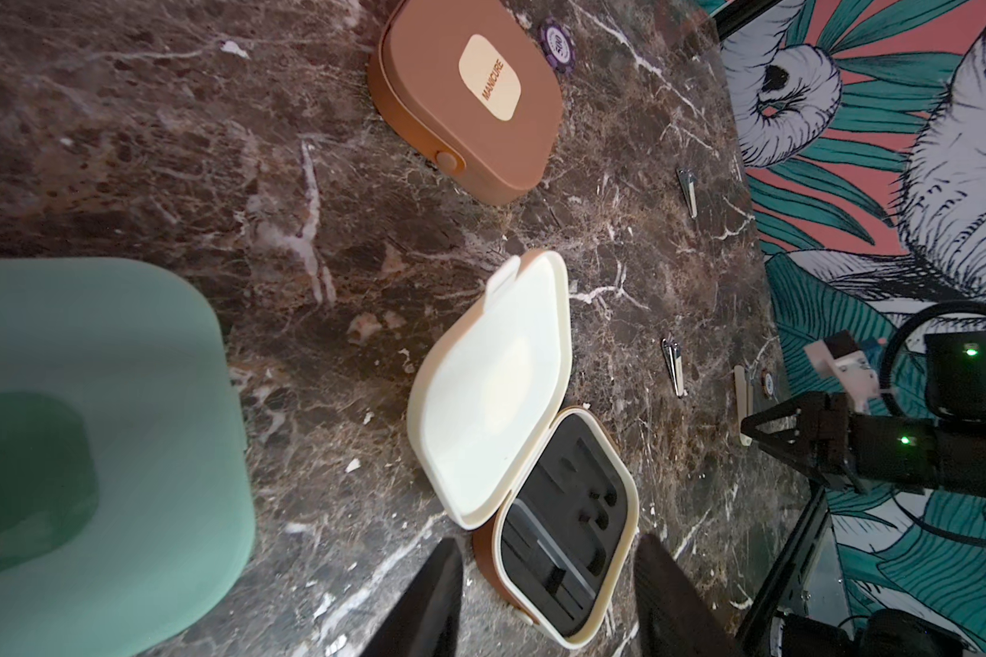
End effector frame, image vertical: up or down toward the brown case at (463, 85)?
A) down
B) up
Answer: B)
Which direction, left or right, aligns the end effector with the brown case at (463, 85)?
A) right
B) left
Answer: B)
Is the lid at (490, 383) left or right of the gripper, and by how much?
A) right by 0.023 m
B) left by 0.023 m
Answer: B)
